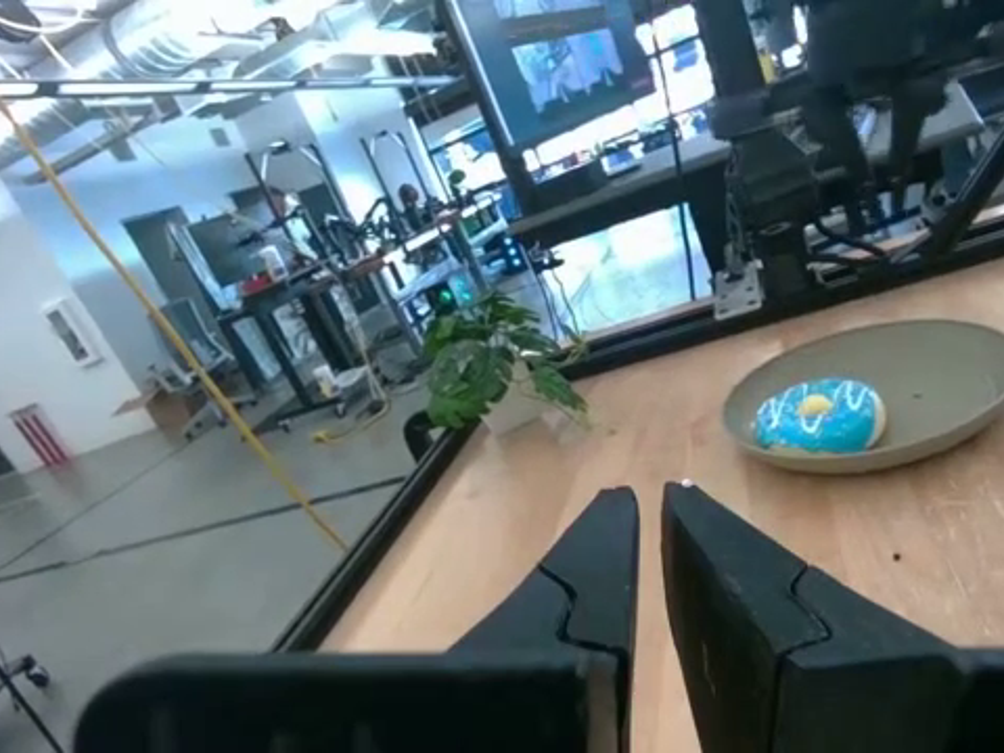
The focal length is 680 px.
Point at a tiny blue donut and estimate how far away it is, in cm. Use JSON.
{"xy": [820, 417], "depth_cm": 43.4}
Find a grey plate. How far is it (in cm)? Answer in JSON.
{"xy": [942, 367], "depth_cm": 46.9}
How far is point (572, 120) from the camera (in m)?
1.269
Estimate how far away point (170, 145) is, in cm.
462.5
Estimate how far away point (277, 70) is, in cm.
453.8
